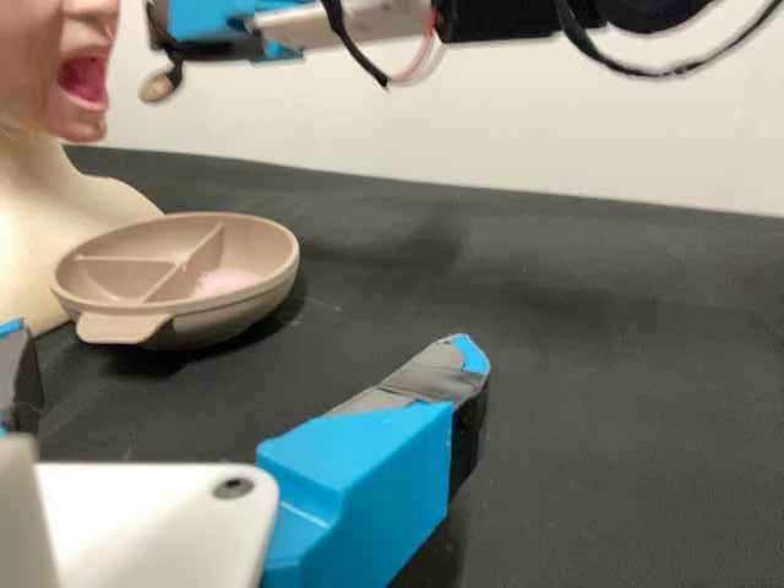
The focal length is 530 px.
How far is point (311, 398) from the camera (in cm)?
34.1
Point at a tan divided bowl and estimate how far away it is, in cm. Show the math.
Position in the image: (239, 308)
Endpoints: (53, 281), (294, 281)
Size in the image = 294 - 53 = 241 px
Physical size ~ 16.8 cm
Depth = focal length * physical size / size in the image = 530 * 16.8 / 241 = 36.9 cm
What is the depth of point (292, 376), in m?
0.360
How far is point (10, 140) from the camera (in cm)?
41.1
